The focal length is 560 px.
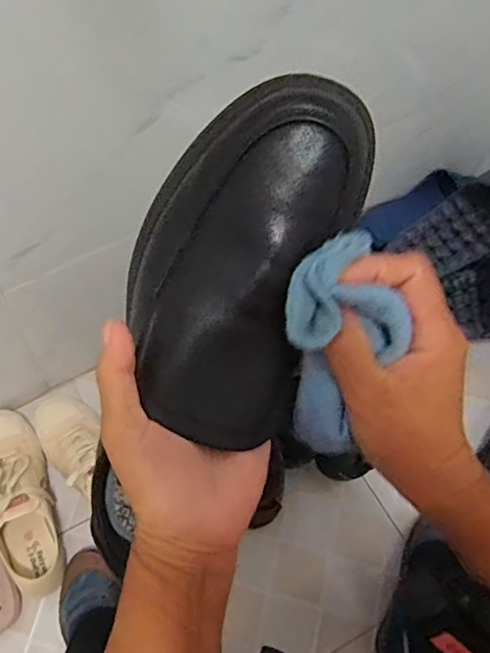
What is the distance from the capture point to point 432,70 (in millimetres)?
911

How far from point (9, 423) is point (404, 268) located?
637 millimetres

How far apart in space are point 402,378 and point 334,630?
594 mm

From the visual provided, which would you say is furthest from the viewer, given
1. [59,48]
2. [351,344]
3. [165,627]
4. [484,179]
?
[484,179]

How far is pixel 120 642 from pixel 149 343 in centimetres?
14.5

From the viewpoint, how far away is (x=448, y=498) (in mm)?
284

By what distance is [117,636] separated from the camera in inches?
9.81

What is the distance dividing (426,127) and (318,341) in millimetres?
808

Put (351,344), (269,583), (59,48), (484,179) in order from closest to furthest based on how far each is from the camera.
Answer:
(351,344), (59,48), (269,583), (484,179)

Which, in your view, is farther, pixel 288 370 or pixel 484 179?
pixel 484 179

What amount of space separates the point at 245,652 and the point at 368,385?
1.874ft

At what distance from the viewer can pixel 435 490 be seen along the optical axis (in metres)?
0.28

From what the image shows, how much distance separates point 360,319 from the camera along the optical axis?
0.935 ft

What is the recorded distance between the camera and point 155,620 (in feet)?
0.80

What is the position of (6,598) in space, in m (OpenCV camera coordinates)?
(-0.313, 0.358, 0.667)

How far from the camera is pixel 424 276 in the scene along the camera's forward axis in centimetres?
28.5

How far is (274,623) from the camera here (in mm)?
714

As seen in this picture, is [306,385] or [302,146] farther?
[306,385]

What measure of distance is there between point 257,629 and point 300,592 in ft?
0.25

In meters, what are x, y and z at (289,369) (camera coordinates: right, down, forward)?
(0.021, 0.024, 0.297)

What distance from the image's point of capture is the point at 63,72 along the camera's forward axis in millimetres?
428

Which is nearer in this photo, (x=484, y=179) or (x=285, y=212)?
(x=285, y=212)

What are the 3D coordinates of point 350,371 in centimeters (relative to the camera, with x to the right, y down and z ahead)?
(4.9, 2.4, 28.1)
